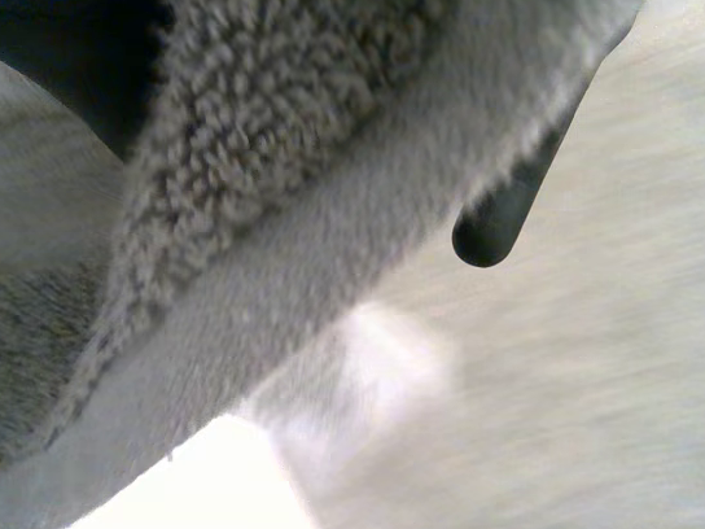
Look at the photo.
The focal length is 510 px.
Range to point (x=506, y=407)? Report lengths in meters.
0.516 m.
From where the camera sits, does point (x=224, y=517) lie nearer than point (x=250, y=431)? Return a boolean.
True
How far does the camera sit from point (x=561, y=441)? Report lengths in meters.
0.506 m.
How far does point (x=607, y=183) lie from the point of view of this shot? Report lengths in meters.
0.488 m.
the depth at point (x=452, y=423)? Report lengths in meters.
0.530 m.
